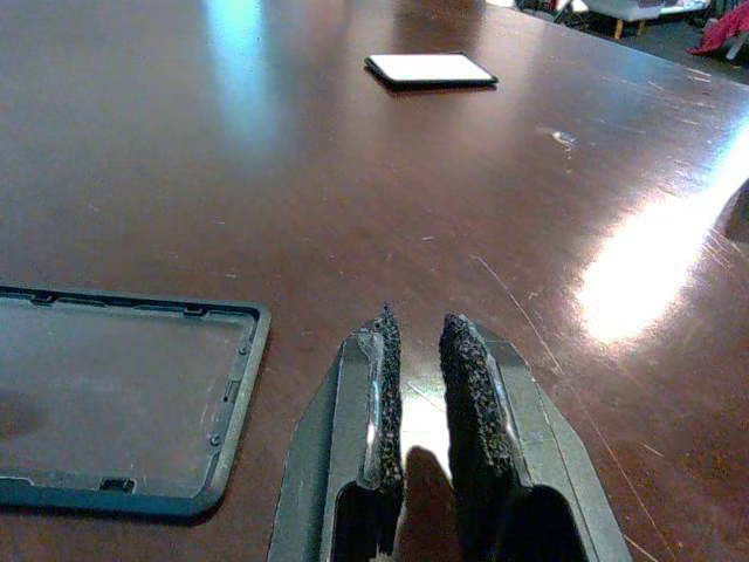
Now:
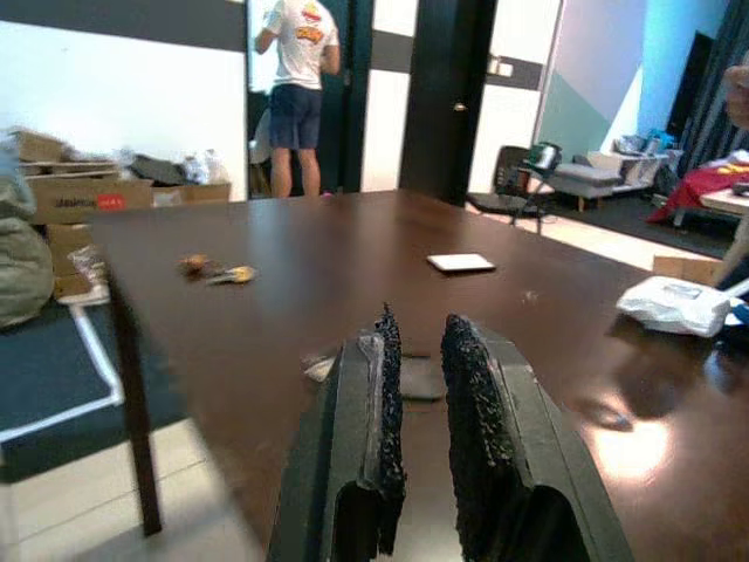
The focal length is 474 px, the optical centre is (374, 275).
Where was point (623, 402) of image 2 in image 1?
out of view
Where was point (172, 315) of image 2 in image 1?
out of view
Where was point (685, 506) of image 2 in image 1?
out of view
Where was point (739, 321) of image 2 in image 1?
out of view
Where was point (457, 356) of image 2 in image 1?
on the gripper
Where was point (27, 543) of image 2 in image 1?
out of view
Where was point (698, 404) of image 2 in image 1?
out of view
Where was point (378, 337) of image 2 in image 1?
on the gripper
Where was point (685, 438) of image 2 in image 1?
out of view
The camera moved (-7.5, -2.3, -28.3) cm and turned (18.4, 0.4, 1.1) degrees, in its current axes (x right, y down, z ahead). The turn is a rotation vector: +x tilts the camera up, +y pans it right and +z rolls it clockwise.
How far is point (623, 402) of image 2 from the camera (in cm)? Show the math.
Match in image 1: out of view, so can't triangulate
Depth by eye ≈ 37.0 cm
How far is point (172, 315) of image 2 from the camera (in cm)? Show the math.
Match in image 1: out of view, so can't triangulate
Depth by eye ≈ 44.3 cm
